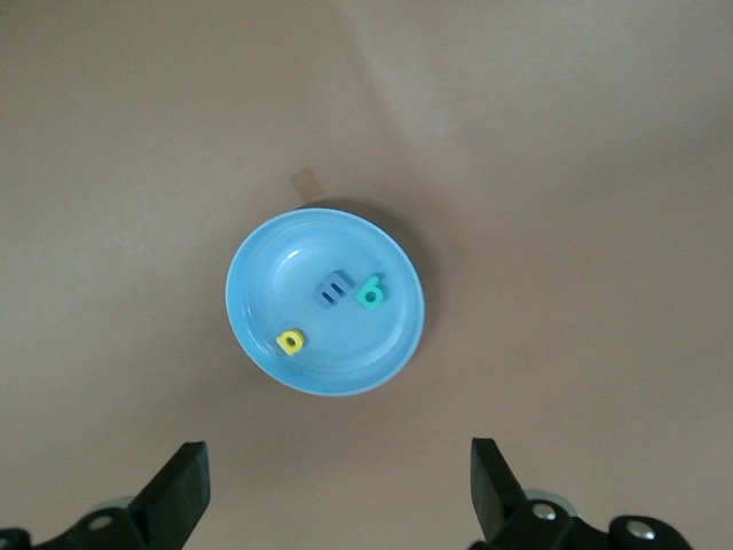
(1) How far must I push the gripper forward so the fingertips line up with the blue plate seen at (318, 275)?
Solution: 286 mm
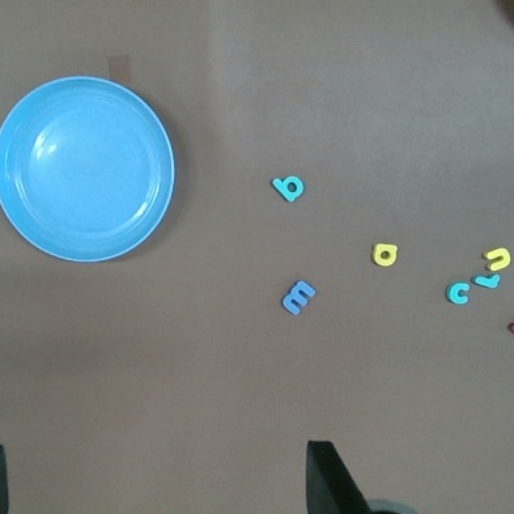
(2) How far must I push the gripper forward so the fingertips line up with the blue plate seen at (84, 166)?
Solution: 415 mm
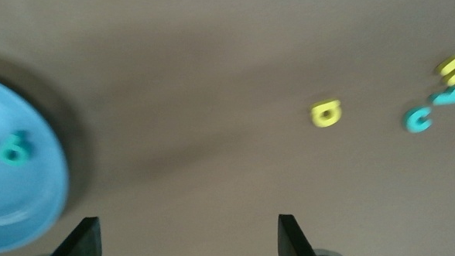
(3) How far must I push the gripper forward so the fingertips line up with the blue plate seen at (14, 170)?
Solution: 130 mm
